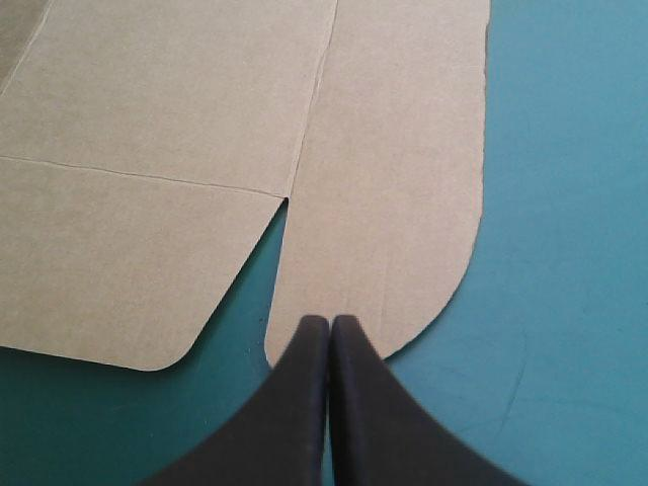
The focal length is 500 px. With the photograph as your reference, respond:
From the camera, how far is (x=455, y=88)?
0.28 metres

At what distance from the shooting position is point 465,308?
0.23 metres

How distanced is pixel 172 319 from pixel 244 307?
0.110ft

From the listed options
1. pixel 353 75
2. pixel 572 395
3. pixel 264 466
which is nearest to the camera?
pixel 264 466

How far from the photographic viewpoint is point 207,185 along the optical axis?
0.27 m

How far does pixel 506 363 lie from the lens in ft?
0.72

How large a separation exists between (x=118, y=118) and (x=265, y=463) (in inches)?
10.51

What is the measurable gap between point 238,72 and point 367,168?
0.329 feet

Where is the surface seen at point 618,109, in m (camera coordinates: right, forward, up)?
(0.157, 0.269, 0.058)

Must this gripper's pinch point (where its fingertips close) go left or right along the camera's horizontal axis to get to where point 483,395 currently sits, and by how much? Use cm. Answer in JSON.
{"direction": "right", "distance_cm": 6.7}

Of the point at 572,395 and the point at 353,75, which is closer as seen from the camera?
the point at 572,395

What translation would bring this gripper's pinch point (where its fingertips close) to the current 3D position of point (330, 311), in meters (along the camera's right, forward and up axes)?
(0.002, 0.111, -0.011)

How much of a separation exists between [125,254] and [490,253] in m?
0.18

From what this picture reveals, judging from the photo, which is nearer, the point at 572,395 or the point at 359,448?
the point at 359,448

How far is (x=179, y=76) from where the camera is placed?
300 millimetres

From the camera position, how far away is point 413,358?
0.22 metres

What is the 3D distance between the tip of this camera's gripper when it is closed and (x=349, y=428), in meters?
0.05

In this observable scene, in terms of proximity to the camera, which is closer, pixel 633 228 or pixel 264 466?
pixel 264 466

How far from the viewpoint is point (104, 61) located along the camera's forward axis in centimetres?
31.1

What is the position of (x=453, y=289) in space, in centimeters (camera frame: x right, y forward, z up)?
(6.1, 23.4, -3.2)

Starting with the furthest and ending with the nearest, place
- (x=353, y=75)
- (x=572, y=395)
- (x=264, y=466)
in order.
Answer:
(x=353, y=75), (x=572, y=395), (x=264, y=466)

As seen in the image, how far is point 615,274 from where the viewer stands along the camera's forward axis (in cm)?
23.1

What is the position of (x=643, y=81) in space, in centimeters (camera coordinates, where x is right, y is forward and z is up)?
(17.4, 27.5, 7.5)

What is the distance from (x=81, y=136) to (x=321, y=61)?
5.69 inches

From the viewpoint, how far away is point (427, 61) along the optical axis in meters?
0.29

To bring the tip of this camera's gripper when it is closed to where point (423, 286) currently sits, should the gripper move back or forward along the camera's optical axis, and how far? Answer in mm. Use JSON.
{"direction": "forward", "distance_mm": 113}

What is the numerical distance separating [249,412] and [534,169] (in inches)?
8.83
